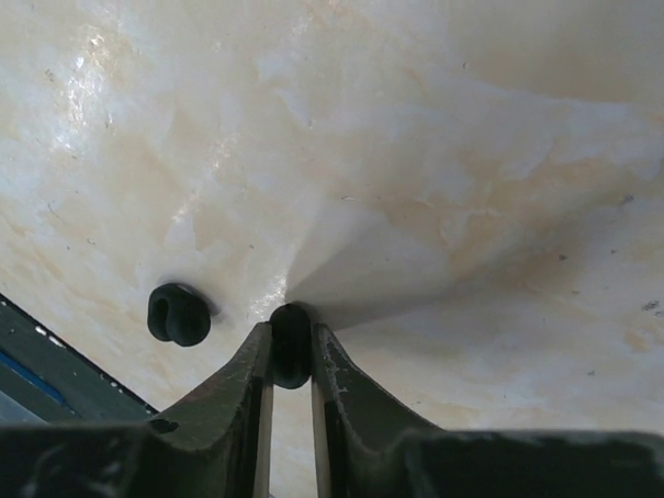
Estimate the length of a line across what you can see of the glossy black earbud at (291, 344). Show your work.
Actual span ≈ 2.8 cm
Edges: (289, 304), (294, 388)
Span in the image = sqrt((294 - 289)^2 + (388 - 304)^2) = 84 px
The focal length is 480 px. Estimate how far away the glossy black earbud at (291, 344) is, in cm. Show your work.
Depth = focal length * actual span / span in the image = 480 * 2.8 / 84 = 16.0 cm
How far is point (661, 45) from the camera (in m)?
0.07
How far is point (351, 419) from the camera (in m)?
0.07
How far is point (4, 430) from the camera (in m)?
0.03
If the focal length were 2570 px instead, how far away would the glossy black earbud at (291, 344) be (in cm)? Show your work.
Depth = focal length * actual span / span in the image = 2570 * 2.8 / 84 = 85.7 cm
